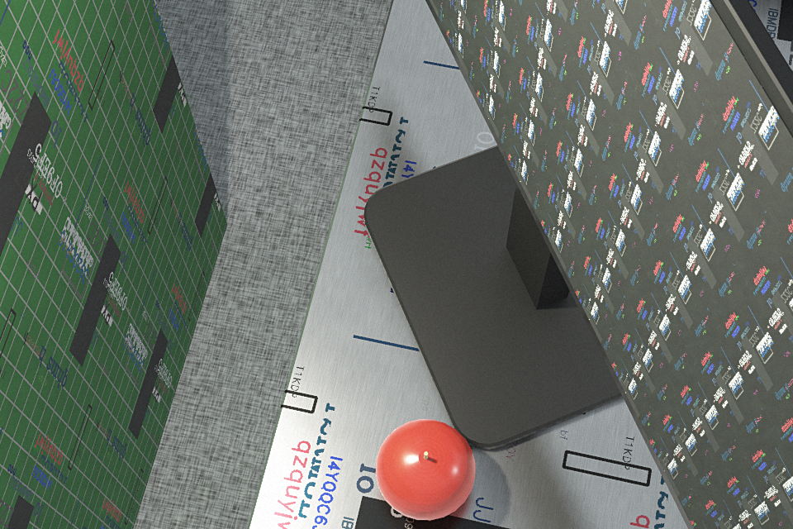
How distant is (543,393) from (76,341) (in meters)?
0.591

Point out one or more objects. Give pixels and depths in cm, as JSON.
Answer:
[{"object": "monitor", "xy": [632, 231], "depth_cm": 62.3}]

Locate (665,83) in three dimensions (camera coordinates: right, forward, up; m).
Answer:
(0.111, 0.517, 0.075)

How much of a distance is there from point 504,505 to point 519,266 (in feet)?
0.569

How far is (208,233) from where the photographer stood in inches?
68.33

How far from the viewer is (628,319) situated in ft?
2.236

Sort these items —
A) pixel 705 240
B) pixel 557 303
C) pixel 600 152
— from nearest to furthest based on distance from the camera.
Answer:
pixel 705 240 → pixel 600 152 → pixel 557 303

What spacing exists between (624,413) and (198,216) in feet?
2.934

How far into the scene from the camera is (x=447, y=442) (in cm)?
83.2

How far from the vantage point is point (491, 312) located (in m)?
0.920

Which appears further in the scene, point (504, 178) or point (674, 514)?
point (504, 178)

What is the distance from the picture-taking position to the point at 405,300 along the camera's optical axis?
92.4 cm

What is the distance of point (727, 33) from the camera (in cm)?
44.8

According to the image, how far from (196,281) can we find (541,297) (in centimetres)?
90.6

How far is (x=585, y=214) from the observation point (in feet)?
2.256

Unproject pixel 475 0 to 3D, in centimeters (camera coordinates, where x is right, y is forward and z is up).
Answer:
(4.7, 74.3, 15.6)

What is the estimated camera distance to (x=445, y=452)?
827 millimetres

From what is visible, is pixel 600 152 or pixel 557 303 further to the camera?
pixel 557 303
